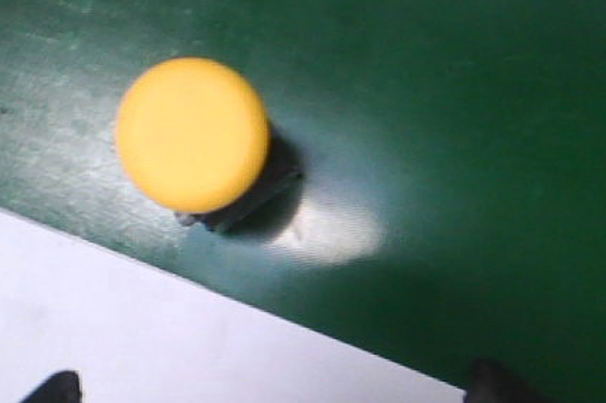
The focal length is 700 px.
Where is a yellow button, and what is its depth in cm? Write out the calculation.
Position in the image: (192, 135)
Edges: (138, 79), (247, 188)
Size in the image = sqrt((247 - 138)^2 + (188 - 79)^2) = 154 px
Actual size ≈ 4.0 cm
Depth = focal length * actual size / size in the image = 700 * 4.0 / 154 = 18.2 cm
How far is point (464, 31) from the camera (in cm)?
23.9
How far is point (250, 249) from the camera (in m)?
0.24
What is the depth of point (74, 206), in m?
0.25
